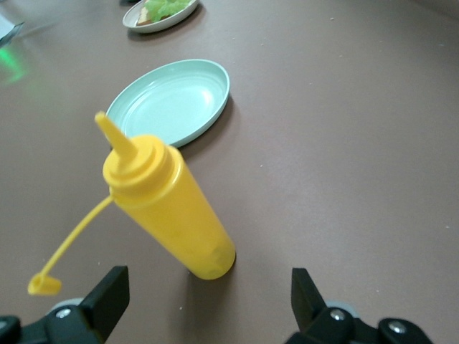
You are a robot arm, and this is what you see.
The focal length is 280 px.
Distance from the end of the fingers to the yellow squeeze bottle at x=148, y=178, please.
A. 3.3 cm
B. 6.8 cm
B
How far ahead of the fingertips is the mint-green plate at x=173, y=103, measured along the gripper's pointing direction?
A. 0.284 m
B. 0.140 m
A
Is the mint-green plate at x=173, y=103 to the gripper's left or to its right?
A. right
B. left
B
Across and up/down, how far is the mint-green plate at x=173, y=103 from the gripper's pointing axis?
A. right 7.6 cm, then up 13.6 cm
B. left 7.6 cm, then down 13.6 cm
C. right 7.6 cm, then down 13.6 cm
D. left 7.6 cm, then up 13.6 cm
D
